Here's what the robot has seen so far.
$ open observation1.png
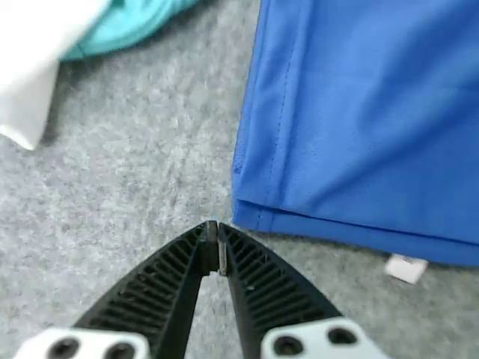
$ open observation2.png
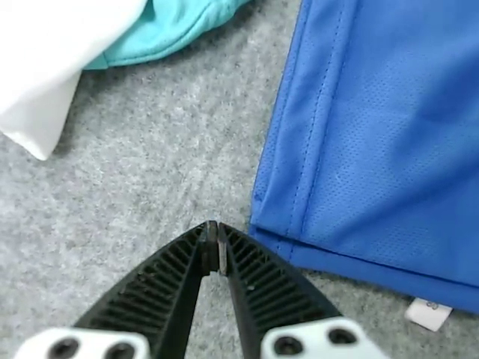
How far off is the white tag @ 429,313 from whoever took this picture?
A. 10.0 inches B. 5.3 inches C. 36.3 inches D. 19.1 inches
B
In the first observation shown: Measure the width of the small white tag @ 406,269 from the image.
0.4 inches
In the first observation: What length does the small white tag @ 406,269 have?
0.6 inches
